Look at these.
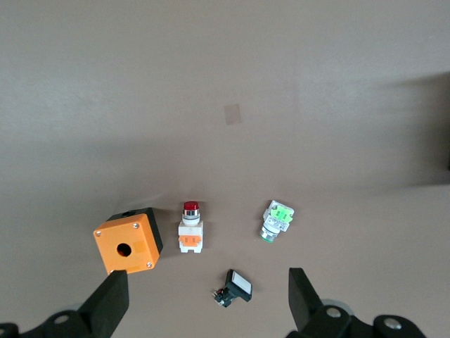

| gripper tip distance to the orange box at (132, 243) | 0.264 meters. |
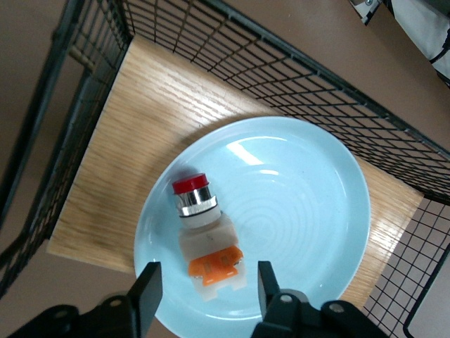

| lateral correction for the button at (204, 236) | 0.004 meters left. |
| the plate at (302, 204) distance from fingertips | 0.099 meters. |
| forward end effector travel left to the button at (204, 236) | 0.010 meters. |
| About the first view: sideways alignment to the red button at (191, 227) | 0.046 meters left. |
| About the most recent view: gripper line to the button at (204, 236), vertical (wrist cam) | 0.021 meters up. |
